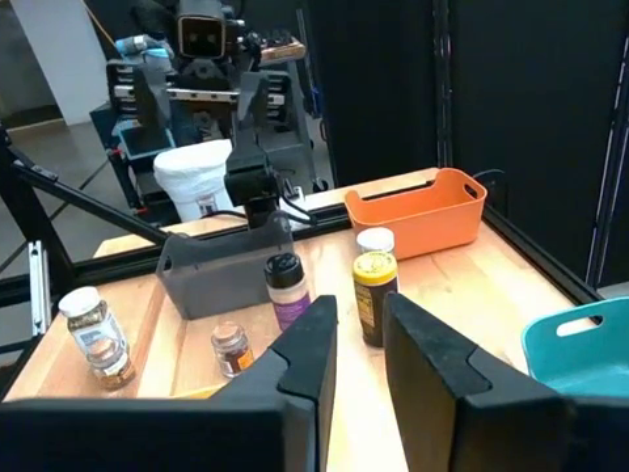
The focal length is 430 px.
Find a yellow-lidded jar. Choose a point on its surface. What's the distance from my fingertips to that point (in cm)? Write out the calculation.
Where the fingertips would meet: at (360, 310), depth ≈ 10.9 cm
Yellow-lidded jar: at (375, 264), depth ≈ 46.1 cm
Ahead = object depth - fingertip depth = 46.1 - 10.9 = 35.2 cm
Right of the fingertips ≈ 5.1 cm
Down from the fingertips ≈ 1.0 cm
Distance = √(ahead² + right² + down²) = √(35.2² + 5.1² + 1.0²) = 35.6 cm
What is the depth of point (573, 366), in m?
0.408
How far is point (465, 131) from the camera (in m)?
1.362
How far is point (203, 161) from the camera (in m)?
2.141
